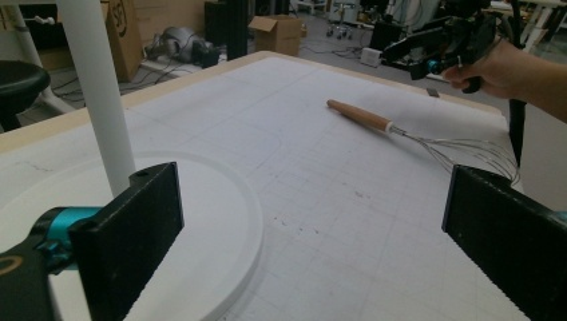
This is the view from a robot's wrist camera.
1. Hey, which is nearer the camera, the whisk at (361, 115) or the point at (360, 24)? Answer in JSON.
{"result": "whisk at (361, 115)"}
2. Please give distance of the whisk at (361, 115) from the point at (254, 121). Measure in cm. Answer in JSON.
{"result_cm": 16.1}
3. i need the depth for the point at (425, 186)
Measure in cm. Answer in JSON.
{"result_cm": 33.4}
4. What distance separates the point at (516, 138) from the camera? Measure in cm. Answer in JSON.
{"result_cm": 46.5}
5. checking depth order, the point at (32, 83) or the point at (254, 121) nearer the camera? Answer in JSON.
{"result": "point at (254, 121)"}
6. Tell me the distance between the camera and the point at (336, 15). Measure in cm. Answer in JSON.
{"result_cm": 438.9}
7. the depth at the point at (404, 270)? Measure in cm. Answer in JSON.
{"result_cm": 23.3}
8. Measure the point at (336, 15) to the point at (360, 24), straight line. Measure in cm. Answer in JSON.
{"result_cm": 44.6}
